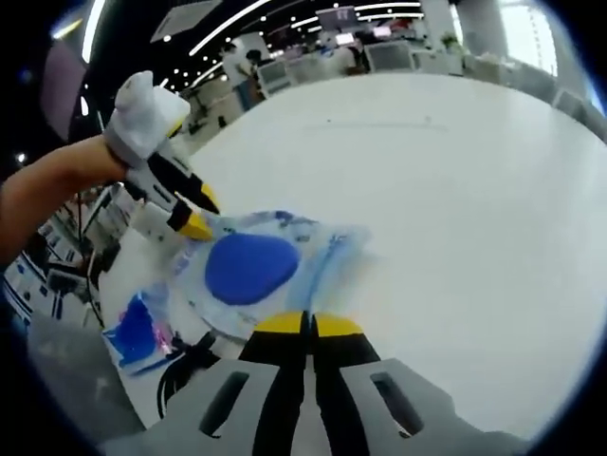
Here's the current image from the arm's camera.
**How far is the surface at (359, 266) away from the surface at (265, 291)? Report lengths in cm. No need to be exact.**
8 cm

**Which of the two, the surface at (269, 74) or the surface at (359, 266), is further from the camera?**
the surface at (269, 74)

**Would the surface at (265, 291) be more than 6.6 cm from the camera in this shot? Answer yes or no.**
yes

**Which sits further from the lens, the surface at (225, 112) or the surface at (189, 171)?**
the surface at (225, 112)

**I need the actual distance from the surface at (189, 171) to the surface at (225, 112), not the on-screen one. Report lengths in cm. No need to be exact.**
465 cm

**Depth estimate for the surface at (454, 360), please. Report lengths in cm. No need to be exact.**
8 cm

